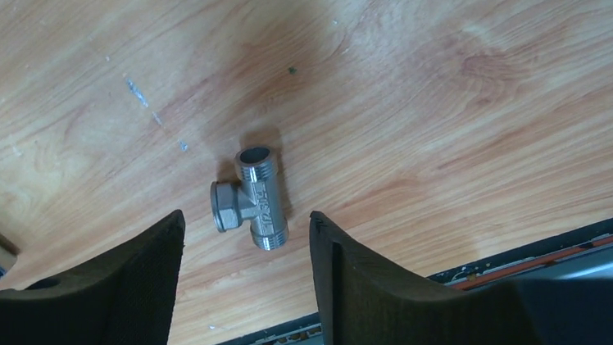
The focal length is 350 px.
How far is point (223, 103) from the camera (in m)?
0.162
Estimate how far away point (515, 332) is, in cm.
3.4
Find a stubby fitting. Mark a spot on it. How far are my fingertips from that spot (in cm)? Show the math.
Where the fingertips would meet: at (248, 221), depth ≈ 14.9 cm
Stubby fitting: at (242, 202), depth ≈ 16.9 cm
Ahead = object depth − fingertip depth = 16.9 − 14.9 = 2.0 cm
Right of the fingertips ≈ -0.3 cm
Down from the fingertips ≈ -0.7 cm
Distance = √(ahead² + right² + down²) = √(2.0² + (-0.3)² + (-0.7)²) = 2.1 cm
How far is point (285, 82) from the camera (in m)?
0.155
